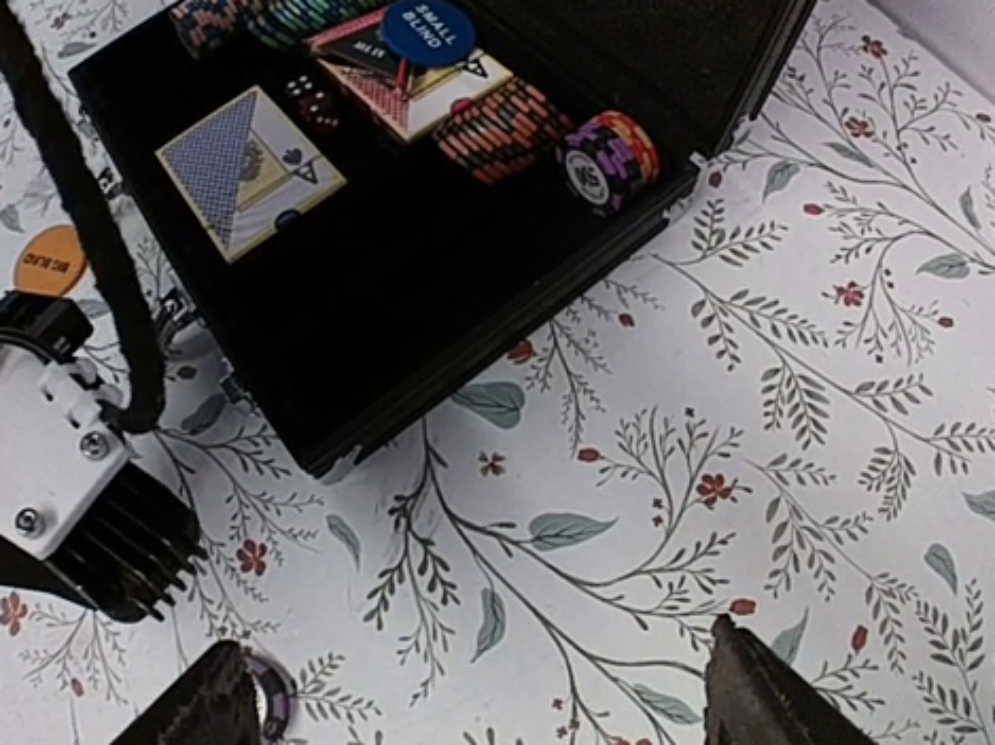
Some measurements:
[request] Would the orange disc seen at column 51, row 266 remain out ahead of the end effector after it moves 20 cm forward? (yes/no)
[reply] yes
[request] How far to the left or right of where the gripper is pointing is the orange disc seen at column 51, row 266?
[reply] 22.3 cm to the left
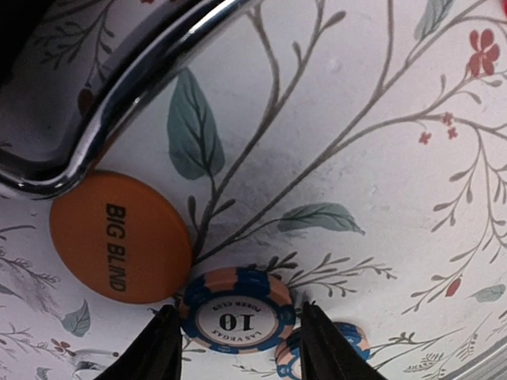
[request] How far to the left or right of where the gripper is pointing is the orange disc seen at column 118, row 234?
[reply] 3.7 cm to the left
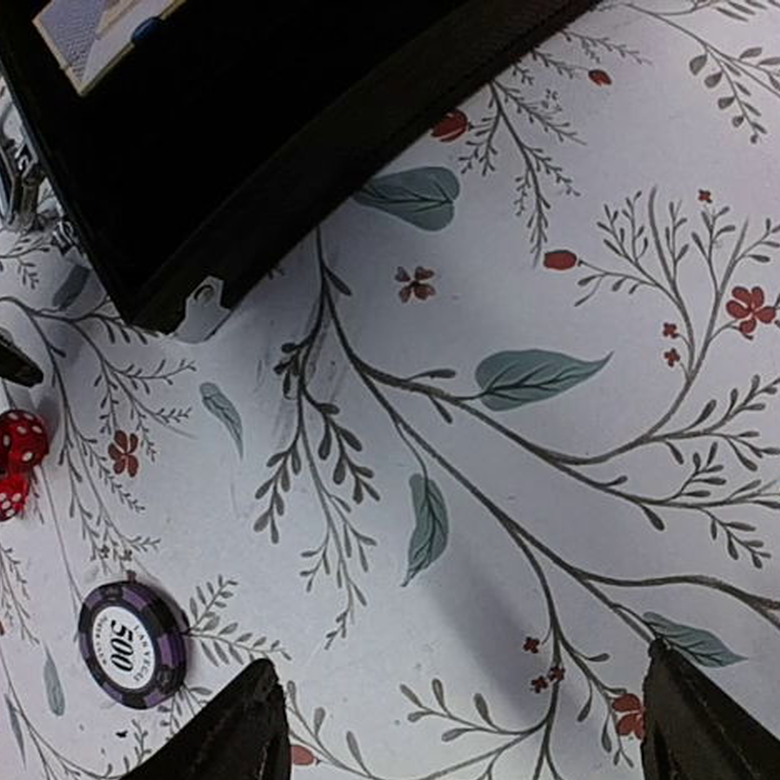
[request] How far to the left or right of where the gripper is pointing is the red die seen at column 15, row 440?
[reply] 14.5 cm to the left
